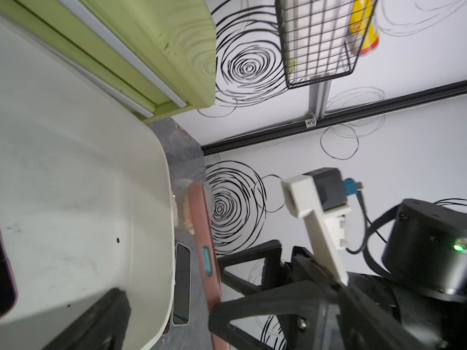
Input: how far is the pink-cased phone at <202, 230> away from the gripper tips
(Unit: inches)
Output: 3.0
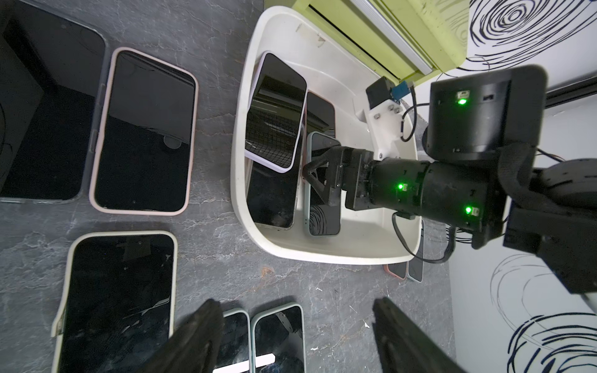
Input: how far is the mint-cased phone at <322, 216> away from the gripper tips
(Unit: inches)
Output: 8.7
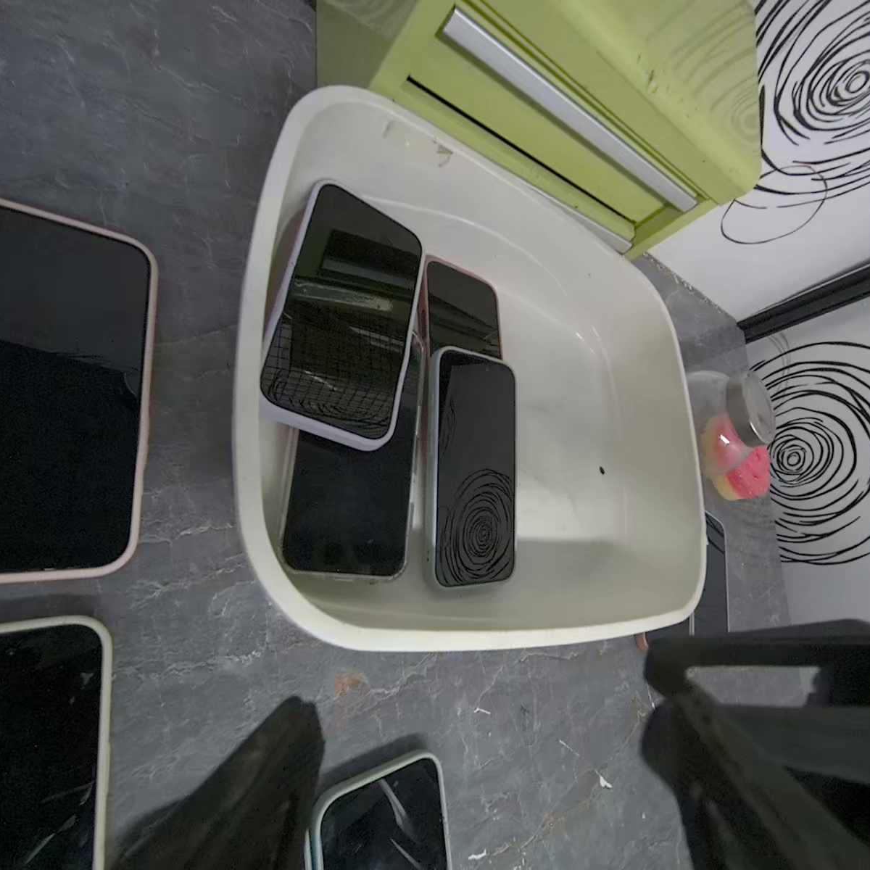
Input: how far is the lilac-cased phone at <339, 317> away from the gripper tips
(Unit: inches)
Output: 9.2
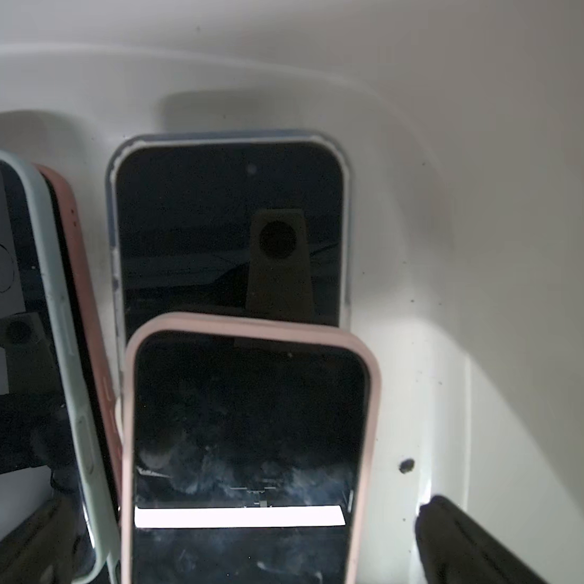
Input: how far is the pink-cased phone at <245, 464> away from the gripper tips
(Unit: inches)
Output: 0.6
